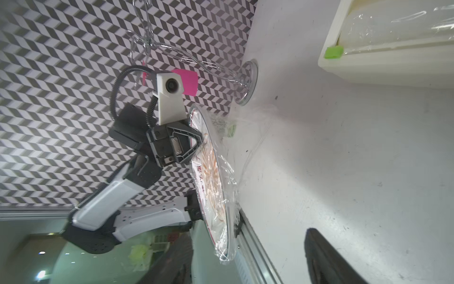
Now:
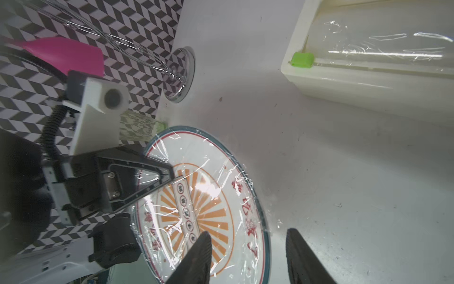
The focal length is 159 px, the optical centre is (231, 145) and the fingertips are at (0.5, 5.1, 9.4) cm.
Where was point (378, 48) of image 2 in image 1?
[400, 29]
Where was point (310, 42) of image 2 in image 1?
[342, 37]
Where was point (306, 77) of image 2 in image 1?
[338, 66]
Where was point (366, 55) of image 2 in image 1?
[388, 37]
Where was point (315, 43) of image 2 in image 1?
[345, 36]
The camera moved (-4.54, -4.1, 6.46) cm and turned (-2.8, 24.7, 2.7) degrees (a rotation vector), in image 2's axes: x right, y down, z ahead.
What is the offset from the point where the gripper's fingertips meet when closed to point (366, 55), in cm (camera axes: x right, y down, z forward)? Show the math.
In image 1: (388, 37)
Lens distortion: small
With the camera's turn undone = (388, 37) rotated by (2.8, -24.7, -2.7) degrees = (287, 49)
Parallax in x = 287 − 366 = -79 px
Pixels from centre = 287 − 231 = 56 px
Depth = (focal length × move right − pixels from centre × move ahead) ÷ parallax = (159 × (-4.54) − 56 × 6.46) ÷ (-79) = (-721.86 − 361.76) ÷ (-79) = -1083.62 ÷ (-79) = 13.7 cm
Right of the camera ≈ 11.6 cm
Down from the camera ≈ -7.2 cm
From the fingertips = (right, down, depth) − fingertips = (11.6, -7.2, 13.7) − (0.5, 5.1, 9.4) = (11.1, -12.3, 4.3) cm
Is that point where the fingertips would close? no
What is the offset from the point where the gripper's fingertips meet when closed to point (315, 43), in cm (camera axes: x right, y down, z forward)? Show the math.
In image 1: (345, 36)
Lens distortion: small
With the camera's turn undone = (345, 36) rotated by (2.8, -24.7, -2.7) degrees = (259, 41)
Parallax in x = 259 − 315 = -56 px
Pixels from centre = 259 − 231 = 28 px
Depth = (focal length × move right − pixels from centre × move ahead) ÷ parallax = (159 × (-4.54) − 28 × 6.46) ÷ (-56) = (-721.86 − 180.88) ÷ (-56) = -902.74 ÷ (-56) = 16.1 cm
Right of the camera ≈ 8.5 cm
Down from the camera ≈ -9.6 cm
From the fingertips = (right, down, depth) − fingertips = (8.5, -9.6, 16.1) − (0.5, 5.1, 9.4) = (8.0, -14.7, 6.7) cm
Is that point where the fingertips would close? no
